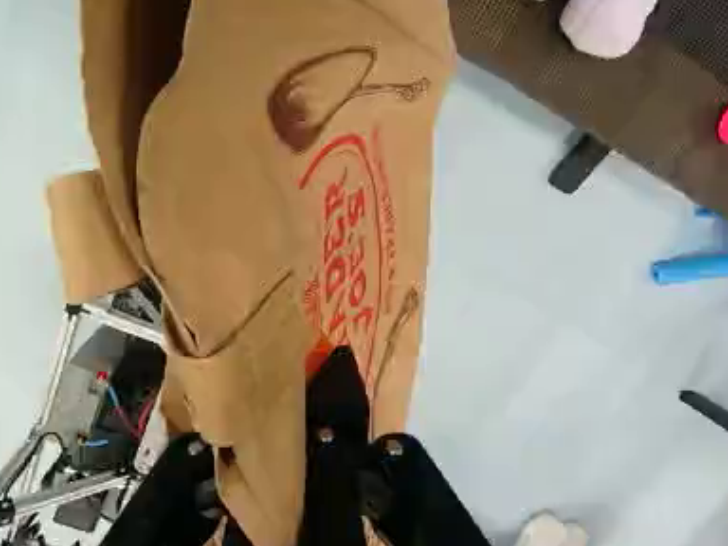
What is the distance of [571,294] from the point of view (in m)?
1.413

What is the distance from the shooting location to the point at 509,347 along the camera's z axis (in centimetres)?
144.2

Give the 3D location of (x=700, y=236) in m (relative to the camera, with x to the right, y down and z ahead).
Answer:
(0.925, -0.105, 1.411)

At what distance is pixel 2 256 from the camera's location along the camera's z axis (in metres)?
1.120

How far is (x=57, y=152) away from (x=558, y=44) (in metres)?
1.133

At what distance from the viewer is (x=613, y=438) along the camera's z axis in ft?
5.301

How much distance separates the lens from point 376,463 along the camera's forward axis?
128 millimetres

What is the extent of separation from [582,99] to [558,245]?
0.848 m

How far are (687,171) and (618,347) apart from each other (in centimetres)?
102.8

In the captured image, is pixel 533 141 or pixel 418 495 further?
pixel 533 141

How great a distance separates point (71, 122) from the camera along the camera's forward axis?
1.033 m

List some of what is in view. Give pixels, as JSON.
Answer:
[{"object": "bag", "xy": [304, 143]}]

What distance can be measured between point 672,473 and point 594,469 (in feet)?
0.907

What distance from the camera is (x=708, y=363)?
156.7 cm

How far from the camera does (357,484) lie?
0.399 feet

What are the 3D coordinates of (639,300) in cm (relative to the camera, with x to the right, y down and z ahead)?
(78.6, 7.9, 145.5)

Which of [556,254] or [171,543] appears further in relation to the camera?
[556,254]
